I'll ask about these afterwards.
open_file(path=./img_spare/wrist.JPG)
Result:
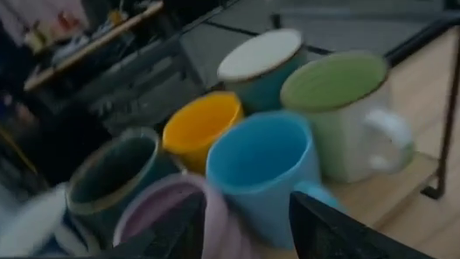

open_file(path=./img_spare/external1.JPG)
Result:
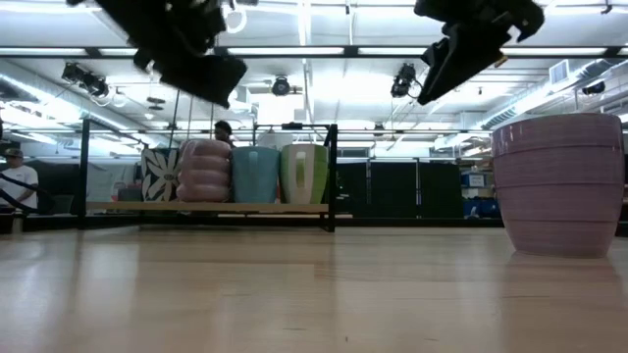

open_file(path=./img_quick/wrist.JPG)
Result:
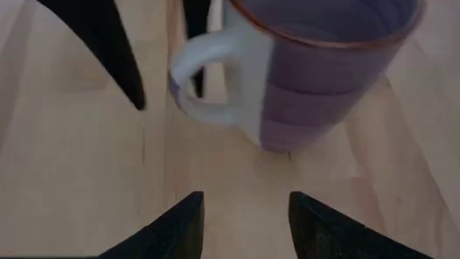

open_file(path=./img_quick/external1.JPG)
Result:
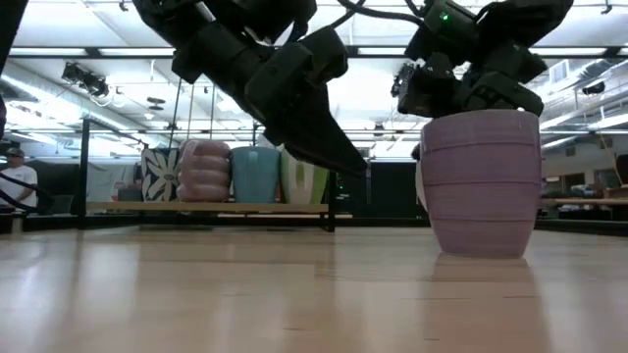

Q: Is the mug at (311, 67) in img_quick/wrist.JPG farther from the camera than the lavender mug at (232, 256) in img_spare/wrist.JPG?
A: Nope
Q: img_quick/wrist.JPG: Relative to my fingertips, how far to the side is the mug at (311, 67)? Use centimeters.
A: Right 2.4 cm
